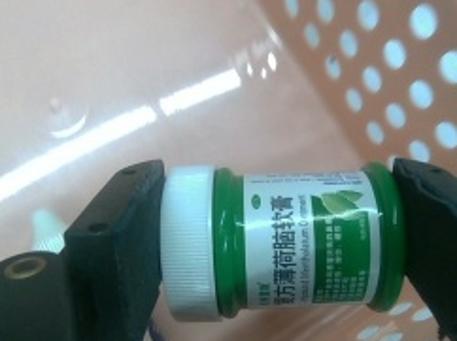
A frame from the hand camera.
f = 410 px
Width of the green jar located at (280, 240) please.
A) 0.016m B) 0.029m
B

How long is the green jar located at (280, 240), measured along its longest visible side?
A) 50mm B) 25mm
A

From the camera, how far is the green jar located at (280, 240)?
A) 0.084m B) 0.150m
A

